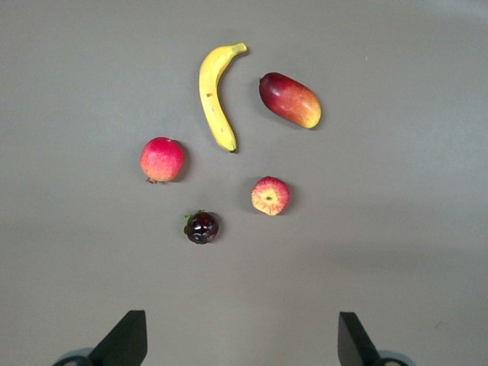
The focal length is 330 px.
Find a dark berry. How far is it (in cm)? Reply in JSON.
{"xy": [201, 229], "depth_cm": 59.5}
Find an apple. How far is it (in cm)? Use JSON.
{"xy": [270, 195], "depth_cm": 56.3}
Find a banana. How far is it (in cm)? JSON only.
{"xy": [220, 58], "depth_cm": 56.6}
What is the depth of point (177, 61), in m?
0.602
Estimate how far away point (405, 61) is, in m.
0.574
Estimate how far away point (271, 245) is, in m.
0.639
